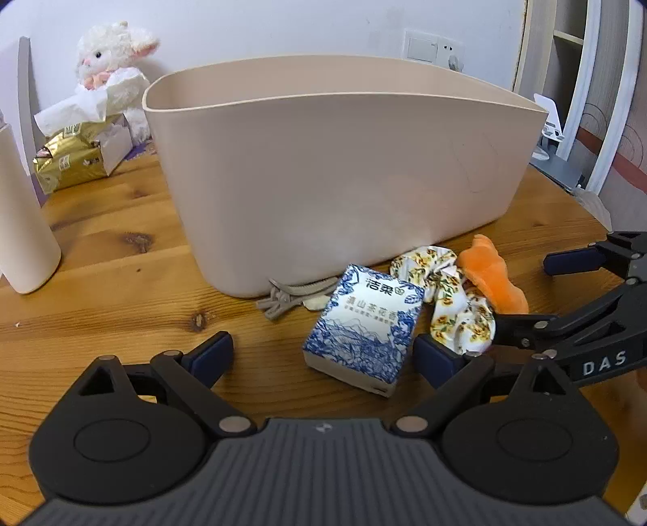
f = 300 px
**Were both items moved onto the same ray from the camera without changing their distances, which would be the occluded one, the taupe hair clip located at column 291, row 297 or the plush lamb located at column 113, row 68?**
The plush lamb

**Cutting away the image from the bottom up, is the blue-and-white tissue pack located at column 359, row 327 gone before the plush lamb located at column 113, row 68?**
Yes

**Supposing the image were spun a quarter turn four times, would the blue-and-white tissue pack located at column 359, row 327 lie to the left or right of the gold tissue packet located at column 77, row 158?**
Right

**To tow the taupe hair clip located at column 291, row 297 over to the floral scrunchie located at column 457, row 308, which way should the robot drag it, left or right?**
Right

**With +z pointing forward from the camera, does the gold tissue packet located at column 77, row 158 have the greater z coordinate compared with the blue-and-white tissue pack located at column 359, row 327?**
Yes

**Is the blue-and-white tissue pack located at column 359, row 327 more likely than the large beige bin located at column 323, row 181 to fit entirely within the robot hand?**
Yes

